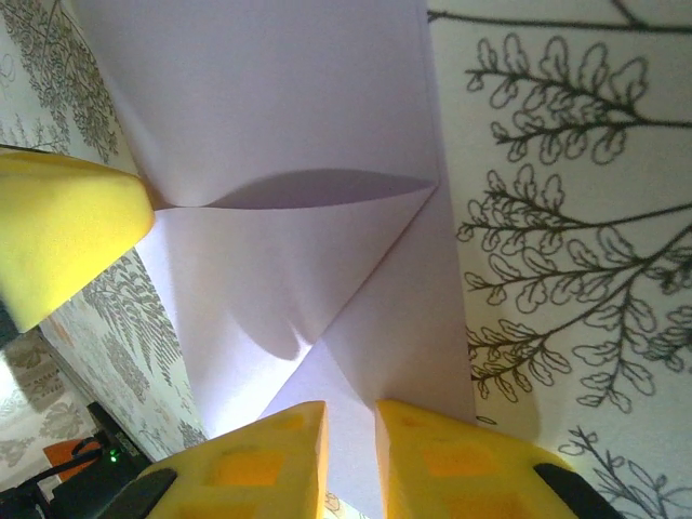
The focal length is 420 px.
- the paper at 281,130 left-right relation to gripper: left
- end effector to the paper at 281,130 axial (millimetres): 9
- the paper at 281,130 offset above or below gripper aim (wrist camera) (millimetres; use signs: + is down): -61
